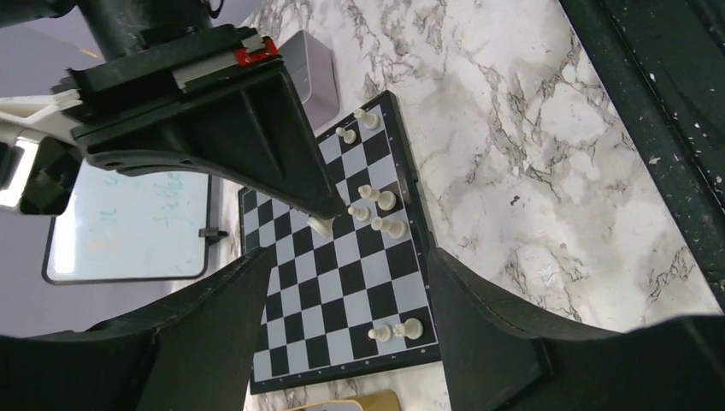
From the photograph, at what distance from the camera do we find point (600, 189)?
27.8cm

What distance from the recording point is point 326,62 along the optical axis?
48.4 cm

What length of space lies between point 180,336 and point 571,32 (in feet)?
1.21

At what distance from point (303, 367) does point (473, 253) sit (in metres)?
0.23

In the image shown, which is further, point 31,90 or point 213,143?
point 31,90

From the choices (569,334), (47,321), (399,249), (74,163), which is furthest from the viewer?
(47,321)

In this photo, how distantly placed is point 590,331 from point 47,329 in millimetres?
705

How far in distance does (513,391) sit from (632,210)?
26.2 centimetres

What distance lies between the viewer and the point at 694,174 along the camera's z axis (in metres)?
0.24

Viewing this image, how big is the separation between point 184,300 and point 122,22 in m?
0.15

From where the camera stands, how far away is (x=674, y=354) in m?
0.03

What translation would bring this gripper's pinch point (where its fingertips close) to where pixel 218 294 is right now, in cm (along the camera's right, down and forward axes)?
(-3.1, 0.3, -5.3)

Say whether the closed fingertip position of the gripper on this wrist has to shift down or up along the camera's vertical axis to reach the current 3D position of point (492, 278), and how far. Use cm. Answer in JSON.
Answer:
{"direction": "down", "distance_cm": 4.0}

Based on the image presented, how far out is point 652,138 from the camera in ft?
0.86

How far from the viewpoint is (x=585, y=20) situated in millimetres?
310

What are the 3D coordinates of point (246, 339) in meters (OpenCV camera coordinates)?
(-0.036, 0.039, 0.112)

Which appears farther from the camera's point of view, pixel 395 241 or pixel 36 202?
pixel 395 241

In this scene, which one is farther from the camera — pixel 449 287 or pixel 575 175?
pixel 575 175

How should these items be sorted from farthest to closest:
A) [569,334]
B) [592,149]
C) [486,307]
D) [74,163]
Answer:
[592,149] → [74,163] → [486,307] → [569,334]

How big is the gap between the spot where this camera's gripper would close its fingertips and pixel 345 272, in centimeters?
25.0

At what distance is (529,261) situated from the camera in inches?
11.75

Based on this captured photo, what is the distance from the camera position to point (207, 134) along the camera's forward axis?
0.608 ft

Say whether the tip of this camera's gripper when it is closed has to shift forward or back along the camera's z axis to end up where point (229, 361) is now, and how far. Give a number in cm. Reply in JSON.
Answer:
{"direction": "back", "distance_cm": 5.1}

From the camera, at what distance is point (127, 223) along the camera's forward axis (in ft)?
1.79

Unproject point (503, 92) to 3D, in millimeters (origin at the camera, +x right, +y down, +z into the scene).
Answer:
(127, -109, 342)

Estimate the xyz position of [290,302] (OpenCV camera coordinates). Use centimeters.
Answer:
(-8.9, 10.9, 43.7)
